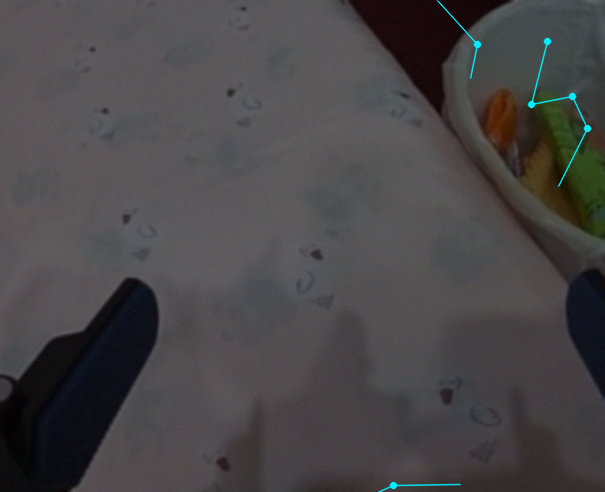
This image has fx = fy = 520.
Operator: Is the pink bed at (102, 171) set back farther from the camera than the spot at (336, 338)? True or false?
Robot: true
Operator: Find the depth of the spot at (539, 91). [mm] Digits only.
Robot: 388
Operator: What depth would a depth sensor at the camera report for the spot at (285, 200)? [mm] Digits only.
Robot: 267
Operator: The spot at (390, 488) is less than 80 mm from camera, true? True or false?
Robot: false
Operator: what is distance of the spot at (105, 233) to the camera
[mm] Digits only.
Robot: 265
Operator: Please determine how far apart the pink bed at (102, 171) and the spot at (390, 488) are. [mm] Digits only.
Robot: 225
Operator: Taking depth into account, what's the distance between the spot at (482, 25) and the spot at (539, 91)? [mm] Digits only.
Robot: 113
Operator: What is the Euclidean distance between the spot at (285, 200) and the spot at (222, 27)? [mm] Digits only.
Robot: 163
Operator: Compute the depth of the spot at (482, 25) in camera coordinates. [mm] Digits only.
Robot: 309
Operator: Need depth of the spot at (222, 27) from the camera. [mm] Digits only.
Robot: 349
